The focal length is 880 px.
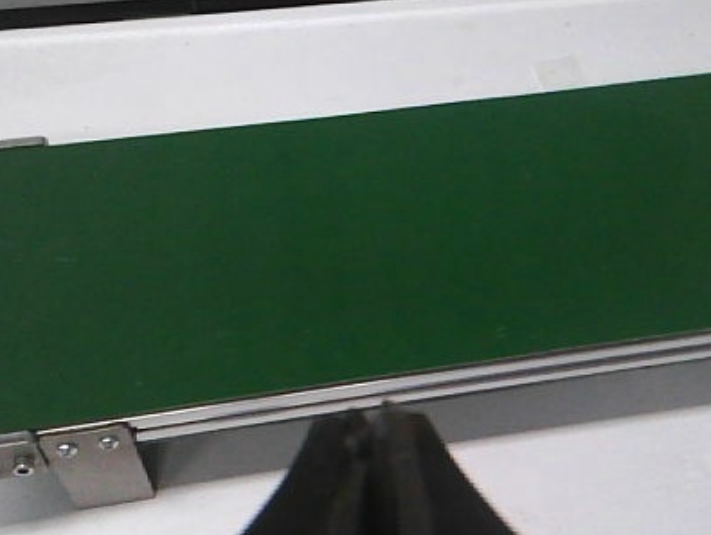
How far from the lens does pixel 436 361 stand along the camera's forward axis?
35.8 cm

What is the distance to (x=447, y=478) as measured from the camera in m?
0.09

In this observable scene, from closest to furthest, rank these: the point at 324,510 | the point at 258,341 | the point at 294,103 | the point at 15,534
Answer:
the point at 324,510
the point at 258,341
the point at 15,534
the point at 294,103

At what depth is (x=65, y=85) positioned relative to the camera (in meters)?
0.55

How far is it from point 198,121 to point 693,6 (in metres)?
0.35

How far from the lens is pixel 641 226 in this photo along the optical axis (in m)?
0.40

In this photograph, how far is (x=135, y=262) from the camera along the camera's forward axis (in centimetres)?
38.6

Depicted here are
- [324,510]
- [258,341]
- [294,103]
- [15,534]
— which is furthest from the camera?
[294,103]

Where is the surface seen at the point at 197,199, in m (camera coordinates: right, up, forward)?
(-0.073, 0.031, 0.408)

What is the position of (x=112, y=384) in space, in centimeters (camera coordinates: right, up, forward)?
(-9.5, -4.6, 34.9)

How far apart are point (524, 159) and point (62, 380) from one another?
0.760ft

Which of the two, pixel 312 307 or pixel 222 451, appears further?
pixel 222 451

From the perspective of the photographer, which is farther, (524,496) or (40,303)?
(524,496)

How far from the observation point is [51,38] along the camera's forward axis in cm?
57.3

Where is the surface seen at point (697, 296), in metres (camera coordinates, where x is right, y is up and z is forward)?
(0.147, -0.012, 0.380)

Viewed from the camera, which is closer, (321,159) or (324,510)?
(324,510)

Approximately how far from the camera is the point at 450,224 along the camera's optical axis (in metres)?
0.40

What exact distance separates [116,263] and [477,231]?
160mm

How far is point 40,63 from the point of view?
55.9 cm

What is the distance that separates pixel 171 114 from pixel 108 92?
0.143 feet

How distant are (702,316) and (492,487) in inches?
4.72

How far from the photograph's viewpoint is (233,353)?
0.36 metres
